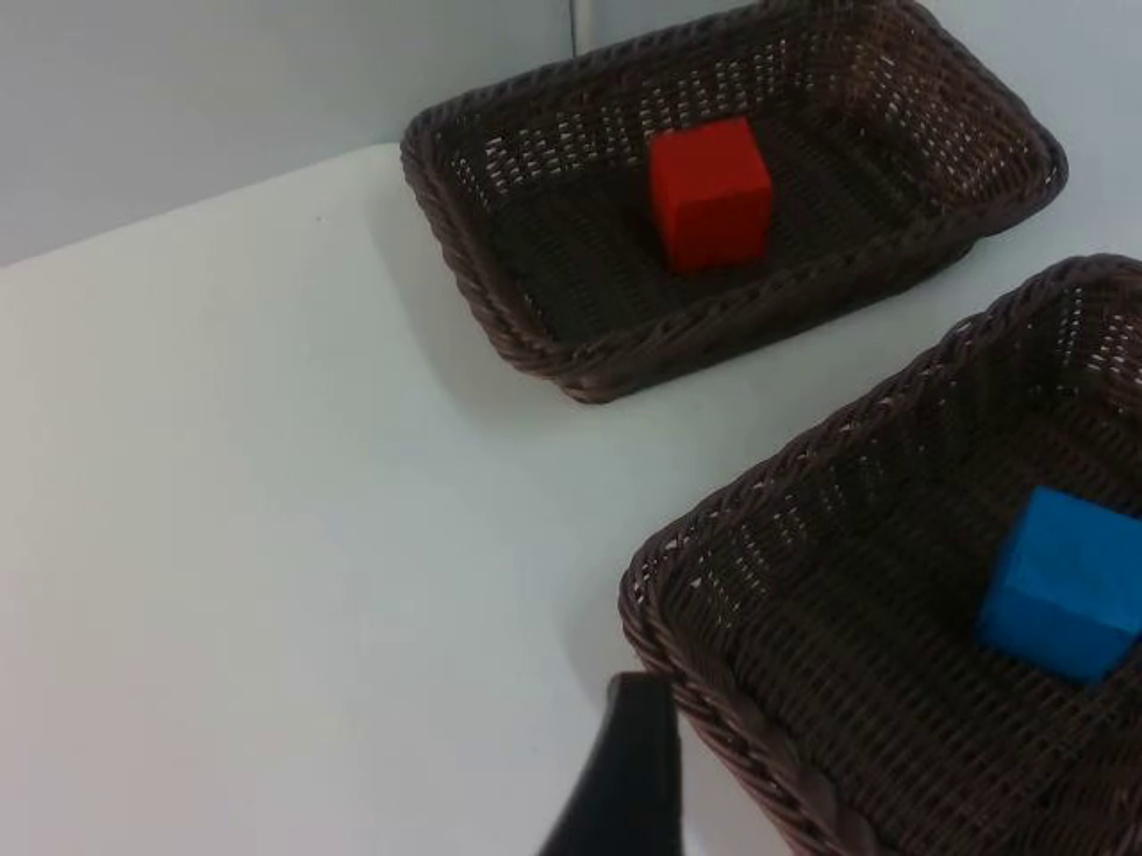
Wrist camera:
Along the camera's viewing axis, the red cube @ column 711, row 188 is 52.6 centimetres out.
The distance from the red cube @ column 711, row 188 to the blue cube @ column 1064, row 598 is 24.5 centimetres.
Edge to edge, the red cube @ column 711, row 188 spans 5.8 centimetres.
